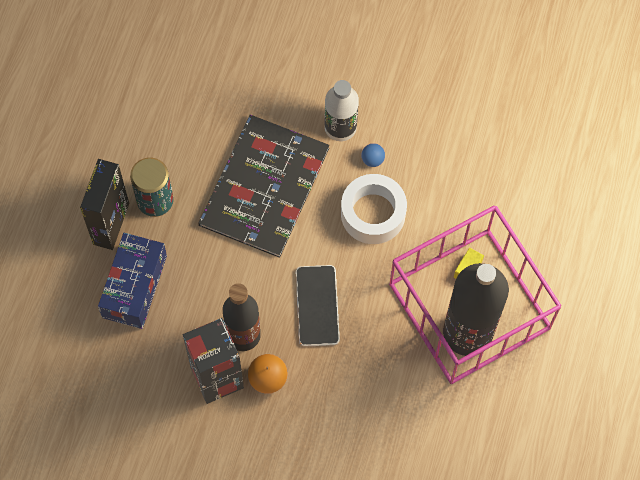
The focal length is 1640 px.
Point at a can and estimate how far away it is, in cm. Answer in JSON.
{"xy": [152, 187], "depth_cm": 281.0}
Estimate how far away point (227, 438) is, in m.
2.781
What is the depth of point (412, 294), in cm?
274.5
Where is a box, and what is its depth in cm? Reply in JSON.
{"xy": [132, 280], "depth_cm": 280.9}
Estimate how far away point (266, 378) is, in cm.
275.7
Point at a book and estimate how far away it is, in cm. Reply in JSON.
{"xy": [264, 185], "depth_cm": 292.8}
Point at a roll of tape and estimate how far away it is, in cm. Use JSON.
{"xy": [376, 188], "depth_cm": 291.3}
